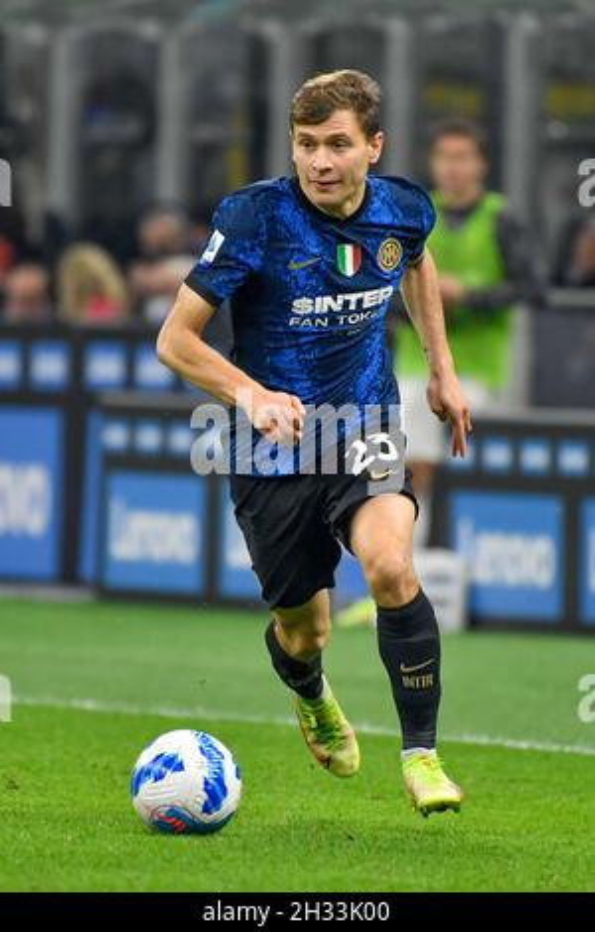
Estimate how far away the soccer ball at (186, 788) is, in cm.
780.1
